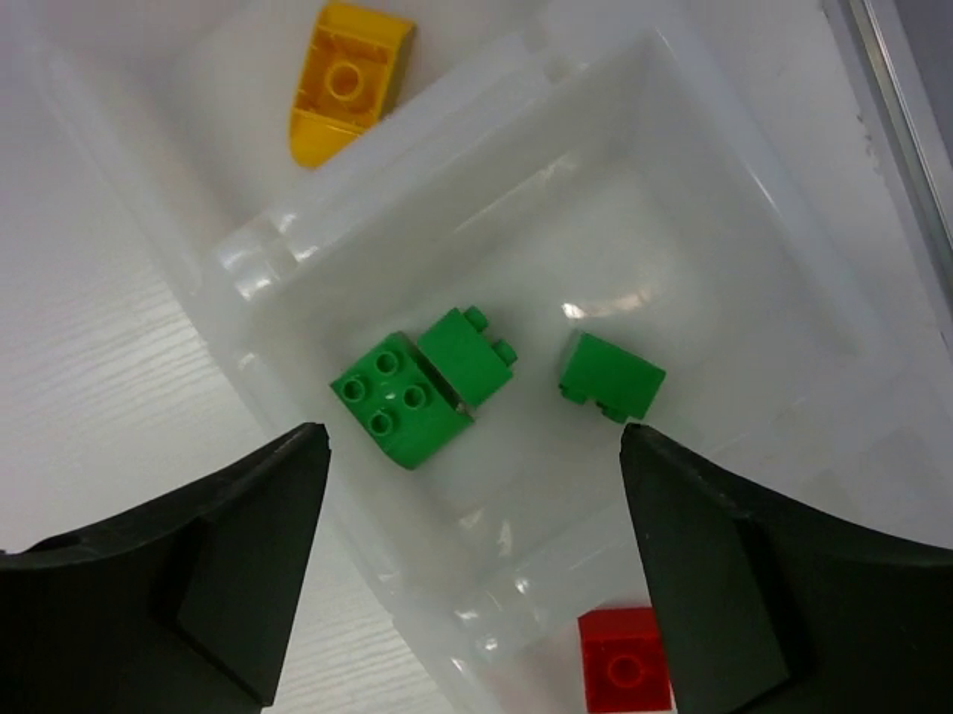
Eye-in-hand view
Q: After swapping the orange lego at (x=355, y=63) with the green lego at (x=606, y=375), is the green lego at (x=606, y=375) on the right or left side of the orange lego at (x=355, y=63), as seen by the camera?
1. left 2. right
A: 1
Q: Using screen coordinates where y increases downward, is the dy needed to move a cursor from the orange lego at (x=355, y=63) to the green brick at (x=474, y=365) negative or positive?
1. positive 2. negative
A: 1
